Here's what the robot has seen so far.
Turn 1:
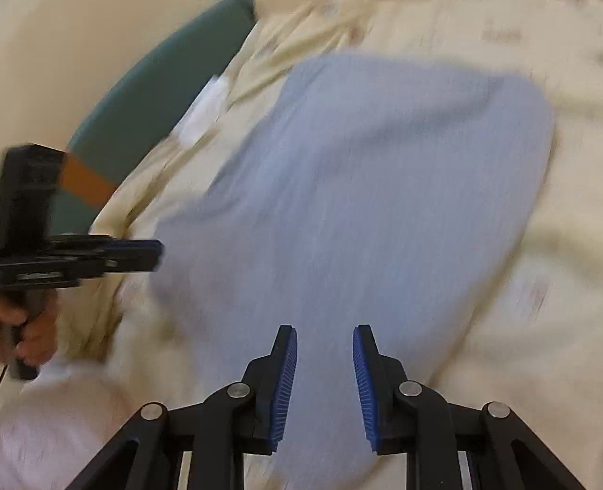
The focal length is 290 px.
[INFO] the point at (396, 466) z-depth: 0.123 m.
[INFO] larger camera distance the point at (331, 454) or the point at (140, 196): The point at (140, 196).
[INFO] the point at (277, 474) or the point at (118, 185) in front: The point at (277, 474).
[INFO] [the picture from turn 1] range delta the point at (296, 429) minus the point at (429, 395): 0.097 m.
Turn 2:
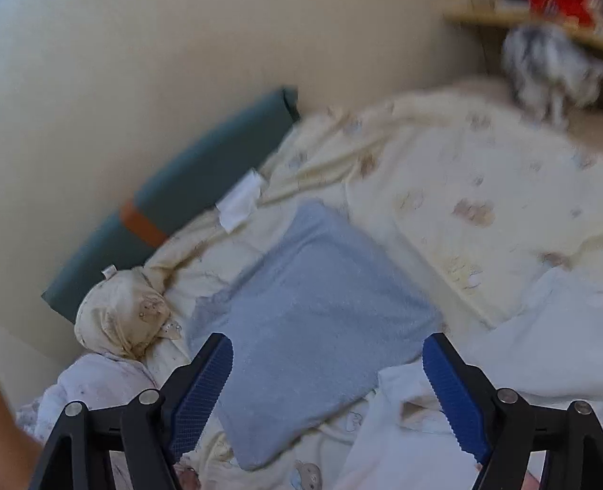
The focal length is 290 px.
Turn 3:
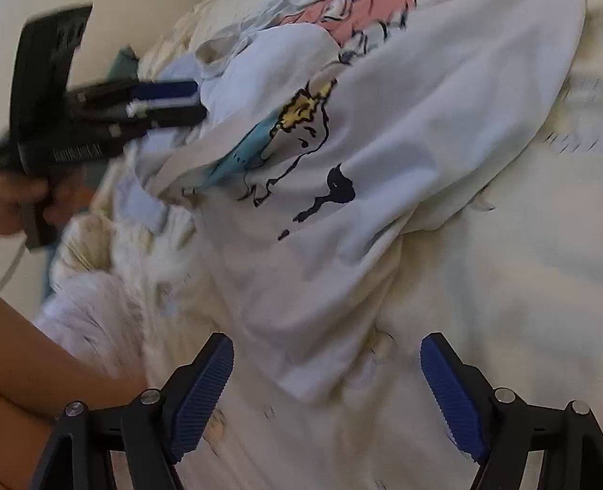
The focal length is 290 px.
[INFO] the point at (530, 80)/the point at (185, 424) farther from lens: The point at (530, 80).
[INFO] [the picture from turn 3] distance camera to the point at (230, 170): 0.233 m.
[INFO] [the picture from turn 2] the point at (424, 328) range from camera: 0.332 m.
